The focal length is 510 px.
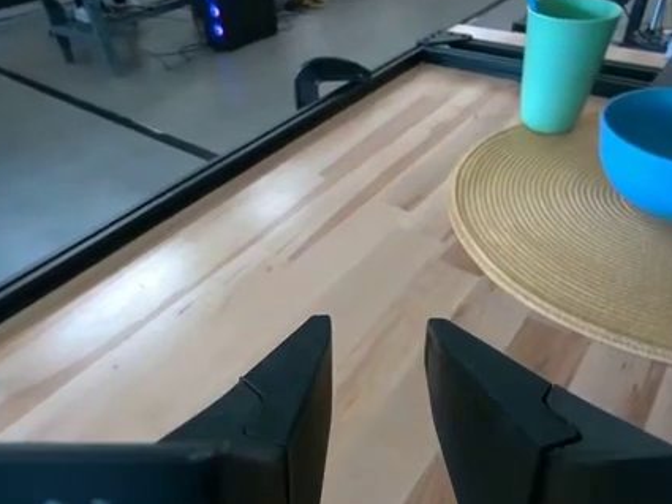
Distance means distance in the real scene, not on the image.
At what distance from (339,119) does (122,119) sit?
2.63m

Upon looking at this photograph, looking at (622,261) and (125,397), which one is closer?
(125,397)

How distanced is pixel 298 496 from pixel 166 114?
3.12 metres

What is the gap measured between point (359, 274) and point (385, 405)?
4.87 inches

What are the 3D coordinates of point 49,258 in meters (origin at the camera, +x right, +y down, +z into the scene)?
(-0.237, 0.005, 0.425)

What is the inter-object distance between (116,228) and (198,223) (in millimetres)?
71

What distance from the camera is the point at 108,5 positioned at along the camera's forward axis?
147.78 inches

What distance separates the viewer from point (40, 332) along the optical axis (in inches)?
15.09

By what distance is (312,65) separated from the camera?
66.7cm

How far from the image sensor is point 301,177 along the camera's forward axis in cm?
53.1

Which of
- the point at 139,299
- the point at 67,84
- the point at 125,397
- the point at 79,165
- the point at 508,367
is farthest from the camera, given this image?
the point at 67,84

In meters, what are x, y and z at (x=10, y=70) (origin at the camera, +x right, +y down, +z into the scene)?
(-2.368, -1.322, 3.718)

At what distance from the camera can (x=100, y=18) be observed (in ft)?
10.90

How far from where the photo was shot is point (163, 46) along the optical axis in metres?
3.87

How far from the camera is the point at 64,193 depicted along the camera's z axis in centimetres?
231.3

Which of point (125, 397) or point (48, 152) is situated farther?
point (48, 152)

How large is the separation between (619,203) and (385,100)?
323 millimetres

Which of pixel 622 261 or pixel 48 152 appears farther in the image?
pixel 48 152

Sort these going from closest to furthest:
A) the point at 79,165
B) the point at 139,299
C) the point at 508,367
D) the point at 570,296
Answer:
the point at 508,367, the point at 570,296, the point at 139,299, the point at 79,165

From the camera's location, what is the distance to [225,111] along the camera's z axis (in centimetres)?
289.8

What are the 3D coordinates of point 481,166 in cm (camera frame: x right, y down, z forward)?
(14.8, -8.7, 51.9)

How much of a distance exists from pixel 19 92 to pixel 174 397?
374.5 centimetres

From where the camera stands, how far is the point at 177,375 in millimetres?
344
